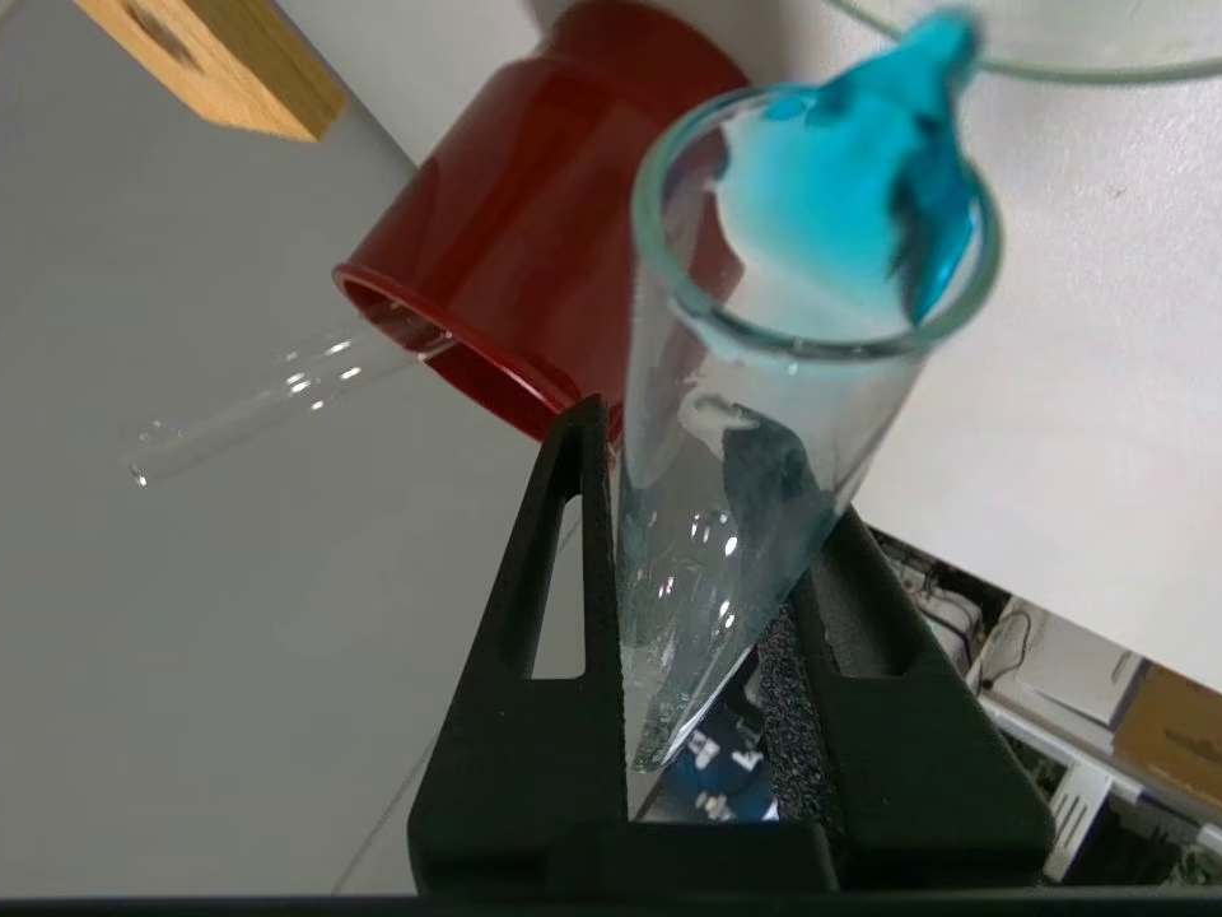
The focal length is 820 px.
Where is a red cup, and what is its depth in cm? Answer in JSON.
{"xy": [494, 250], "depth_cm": 17.1}
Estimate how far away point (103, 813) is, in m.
0.404
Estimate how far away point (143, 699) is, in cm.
39.6
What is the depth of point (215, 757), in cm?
44.2
